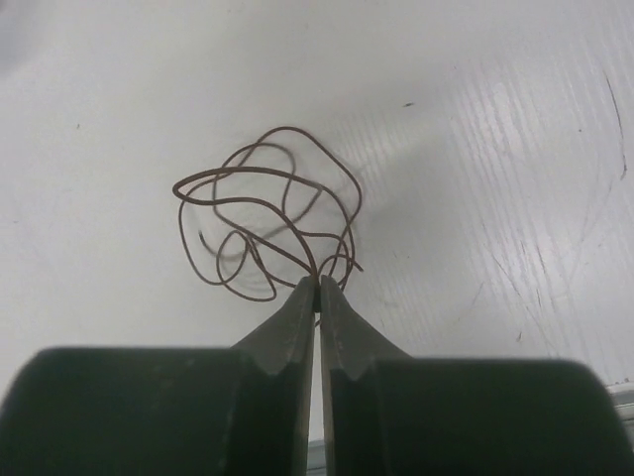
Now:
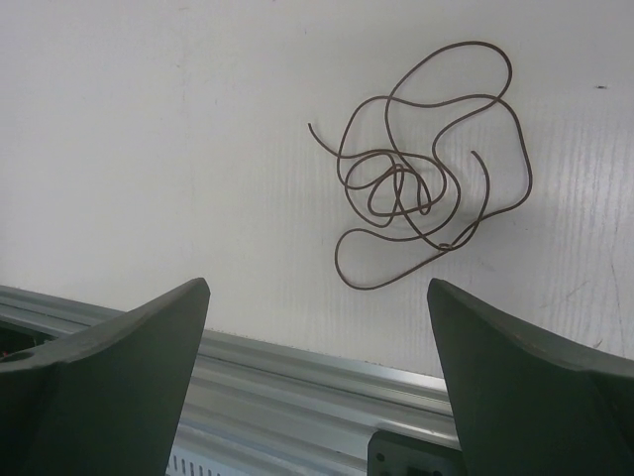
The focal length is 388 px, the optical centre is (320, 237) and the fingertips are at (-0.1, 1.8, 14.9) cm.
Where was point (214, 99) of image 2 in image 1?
[64, 242]
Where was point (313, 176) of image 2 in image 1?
[177, 286]
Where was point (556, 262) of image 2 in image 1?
[447, 275]
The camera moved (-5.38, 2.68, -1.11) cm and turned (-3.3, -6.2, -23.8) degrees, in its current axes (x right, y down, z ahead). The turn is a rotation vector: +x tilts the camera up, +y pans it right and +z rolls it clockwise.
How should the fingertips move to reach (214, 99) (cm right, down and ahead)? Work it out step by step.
In image 1: (64, 242)
Lens distortion: small
Corrected for the turn = (64, 242) rotated by (3.3, 6.2, 23.8) degrees = (140, 131)
Shift in x = 140 - 214 = -74 px
Pixels from centre = 140 - 320 = -180 px
Depth = (focal length · move right - pixels from centre · move ahead) / shift = (388 · (-5.38) - (-180) · (-1.11)) / (-74) = (-2087.44 - 199.8) / (-74) = -2287.24 / (-74) = 30.9 cm
Right of the camera = (x - centre x) · depth / focal length = (214 - 320) · 30.9 / 388 = -8.4 cm
Down from the camera = (y - centre y) · depth / focal length = (99 - 237) · 30.9 / 388 = -11.0 cm
From the fingertips = (right, down, depth) - fingertips = (-8.4, -11.0, 30.9) - (-0.1, 1.8, 14.9) = (-8.3, -12.8, 16.0) cm
Would closing now pinch that exact spot? no
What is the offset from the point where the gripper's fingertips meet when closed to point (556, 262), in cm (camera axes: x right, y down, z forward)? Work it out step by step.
In image 1: (447, 275)
Lens distortion: small
Corrected for the turn = (447, 275) rotated by (3.3, 6.2, 23.8) degrees = (470, 312)
Shift in x = 470 - 556 = -86 px
Pixels from centre = 470 - 320 = 150 px
Depth = (focal length · move right - pixels from centre · move ahead) / shift = (388 · (-5.38) - 150 · (-1.11)) / (-86) = (-2087.44 - (-166.5)) / (-86) = -1920.94 / (-86) = 22.3 cm
Right of the camera ≈ 13.7 cm
Down from the camera ≈ 1.5 cm
From the fingertips = (right, down, depth) - fingertips = (13.7, 1.5, 22.3) - (-0.1, 1.8, 14.9) = (13.8, -0.3, 7.4) cm
Would closing now pinch that exact spot? no
